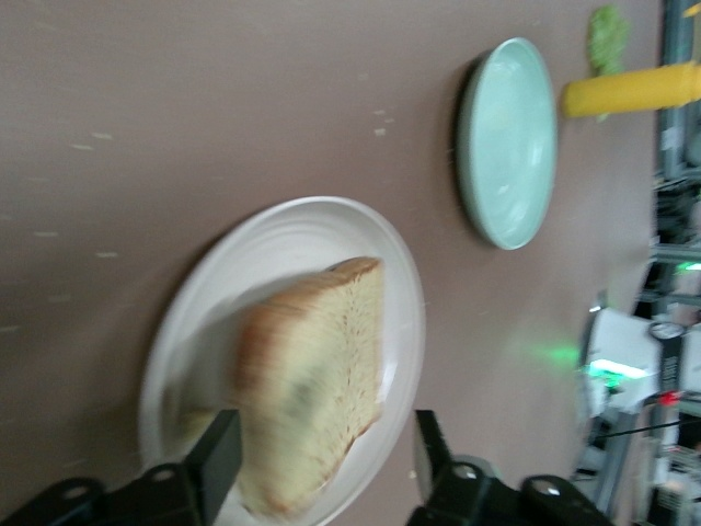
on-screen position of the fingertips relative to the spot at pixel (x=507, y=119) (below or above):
Below.
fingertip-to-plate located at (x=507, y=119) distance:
39 cm.
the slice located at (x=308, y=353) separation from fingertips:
6 cm.
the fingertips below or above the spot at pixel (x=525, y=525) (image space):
Above.
